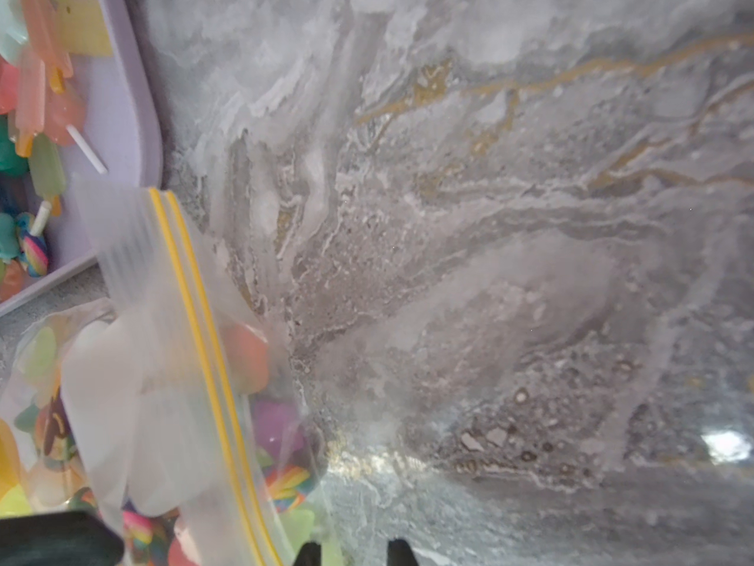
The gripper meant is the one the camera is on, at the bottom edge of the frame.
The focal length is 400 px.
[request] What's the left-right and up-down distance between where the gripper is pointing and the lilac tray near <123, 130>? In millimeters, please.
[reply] left 84 mm; up 87 mm
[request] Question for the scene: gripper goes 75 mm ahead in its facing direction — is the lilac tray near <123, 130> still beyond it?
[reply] yes
